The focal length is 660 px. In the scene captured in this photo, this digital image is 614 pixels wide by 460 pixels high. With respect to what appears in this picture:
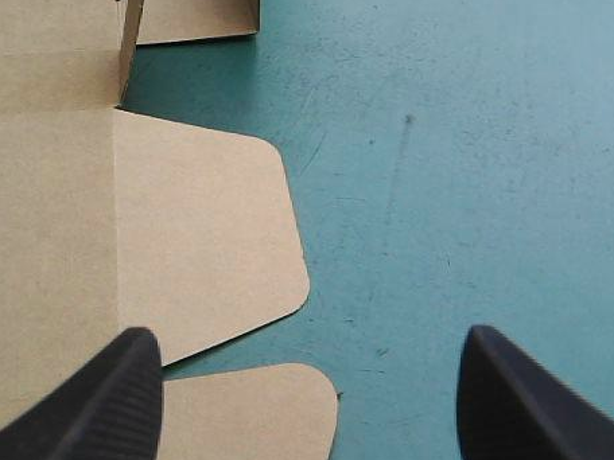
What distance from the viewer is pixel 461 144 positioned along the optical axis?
1.451 ft

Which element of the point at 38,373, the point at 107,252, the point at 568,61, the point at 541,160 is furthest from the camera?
the point at 568,61

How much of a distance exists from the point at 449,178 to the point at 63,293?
0.777 ft

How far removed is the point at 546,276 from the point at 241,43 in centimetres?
27.6

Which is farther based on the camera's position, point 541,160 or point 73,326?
point 541,160

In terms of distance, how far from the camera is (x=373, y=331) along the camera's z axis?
1.120 ft

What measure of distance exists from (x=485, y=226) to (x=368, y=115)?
0.116 metres

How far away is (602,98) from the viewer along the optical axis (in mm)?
490

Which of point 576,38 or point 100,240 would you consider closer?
point 100,240

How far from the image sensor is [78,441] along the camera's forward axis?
0.275ft

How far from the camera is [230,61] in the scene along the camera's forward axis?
48.4 cm

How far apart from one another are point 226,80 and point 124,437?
39.4 centimetres

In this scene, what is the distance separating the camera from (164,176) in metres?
0.396

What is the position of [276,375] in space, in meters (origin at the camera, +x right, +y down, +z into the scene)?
(-0.014, 0.069, 0.319)

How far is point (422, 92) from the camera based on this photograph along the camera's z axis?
0.477 meters

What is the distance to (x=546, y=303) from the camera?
14.31 inches

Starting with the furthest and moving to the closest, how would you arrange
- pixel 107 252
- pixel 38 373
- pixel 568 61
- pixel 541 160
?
1. pixel 568 61
2. pixel 541 160
3. pixel 107 252
4. pixel 38 373

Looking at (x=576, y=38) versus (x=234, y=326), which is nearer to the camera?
(x=234, y=326)

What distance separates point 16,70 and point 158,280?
0.210 meters

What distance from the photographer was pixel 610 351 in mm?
348

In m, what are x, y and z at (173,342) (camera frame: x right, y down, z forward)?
(-0.065, 0.054, 0.325)

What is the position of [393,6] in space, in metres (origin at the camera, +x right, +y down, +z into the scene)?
(0.073, -0.188, 0.552)

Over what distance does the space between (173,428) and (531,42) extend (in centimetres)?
41.1
